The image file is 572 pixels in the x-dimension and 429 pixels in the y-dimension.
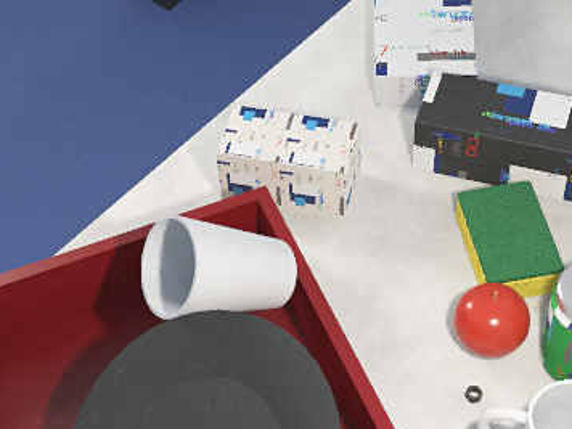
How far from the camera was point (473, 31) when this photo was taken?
134.6cm

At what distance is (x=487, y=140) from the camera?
4.030ft

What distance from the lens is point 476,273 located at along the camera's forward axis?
1198mm

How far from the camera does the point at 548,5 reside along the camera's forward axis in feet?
4.675

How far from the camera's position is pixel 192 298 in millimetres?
1032

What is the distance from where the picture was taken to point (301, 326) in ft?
3.850

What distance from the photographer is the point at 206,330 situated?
103.5cm

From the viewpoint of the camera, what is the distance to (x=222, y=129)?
1.332m
